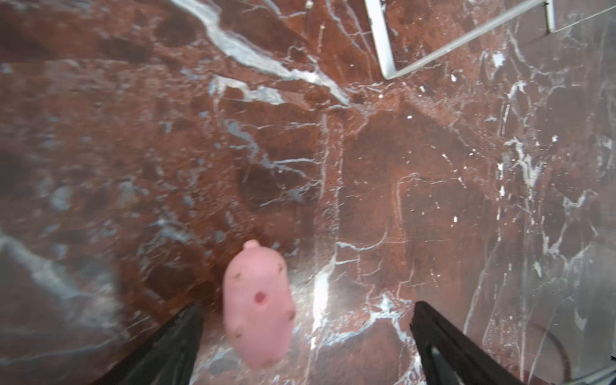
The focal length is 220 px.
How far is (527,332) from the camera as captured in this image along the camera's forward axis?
26.3 cm

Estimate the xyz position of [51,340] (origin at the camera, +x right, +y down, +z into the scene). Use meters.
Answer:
(-0.099, 0.054, 0.084)

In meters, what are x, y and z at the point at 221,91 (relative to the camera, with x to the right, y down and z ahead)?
(-0.042, -0.046, 0.107)

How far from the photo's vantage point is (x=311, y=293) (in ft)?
0.43

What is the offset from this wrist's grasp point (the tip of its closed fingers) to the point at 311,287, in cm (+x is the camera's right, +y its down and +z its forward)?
(0.3, 0.4, 3.8)

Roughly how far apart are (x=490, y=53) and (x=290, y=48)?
21.2cm

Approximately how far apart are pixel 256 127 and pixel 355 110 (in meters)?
0.07

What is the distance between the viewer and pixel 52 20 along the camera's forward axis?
0.265 ft

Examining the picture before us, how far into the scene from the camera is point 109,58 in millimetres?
88

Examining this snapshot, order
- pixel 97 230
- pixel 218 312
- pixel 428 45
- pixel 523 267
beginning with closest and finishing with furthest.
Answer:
pixel 97 230 → pixel 218 312 → pixel 428 45 → pixel 523 267

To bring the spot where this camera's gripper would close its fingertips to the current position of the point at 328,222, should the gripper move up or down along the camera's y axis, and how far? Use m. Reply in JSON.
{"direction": "up", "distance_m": 0.033}

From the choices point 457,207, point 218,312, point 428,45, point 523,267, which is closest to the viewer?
point 218,312

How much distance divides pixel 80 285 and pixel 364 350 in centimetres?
16.2

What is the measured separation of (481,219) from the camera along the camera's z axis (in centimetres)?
21.1

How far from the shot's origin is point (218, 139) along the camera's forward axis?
107mm

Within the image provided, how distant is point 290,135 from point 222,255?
0.229 ft

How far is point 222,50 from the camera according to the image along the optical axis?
0.11 meters

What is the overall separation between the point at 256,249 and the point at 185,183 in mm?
44

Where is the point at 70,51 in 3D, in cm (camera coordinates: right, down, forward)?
(-9.1, -5.0, 8.3)

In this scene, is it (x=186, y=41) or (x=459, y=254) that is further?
(x=459, y=254)

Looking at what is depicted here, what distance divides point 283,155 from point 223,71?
4.9 cm

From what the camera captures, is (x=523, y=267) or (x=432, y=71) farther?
(x=523, y=267)

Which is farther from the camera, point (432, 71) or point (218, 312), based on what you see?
point (432, 71)

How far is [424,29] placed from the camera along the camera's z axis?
16.7 centimetres

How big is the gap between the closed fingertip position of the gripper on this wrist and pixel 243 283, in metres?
0.03

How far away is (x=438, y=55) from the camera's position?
0.17 metres

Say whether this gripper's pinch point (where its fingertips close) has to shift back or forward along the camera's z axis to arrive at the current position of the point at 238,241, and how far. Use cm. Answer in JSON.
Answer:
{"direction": "forward", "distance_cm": 1.8}
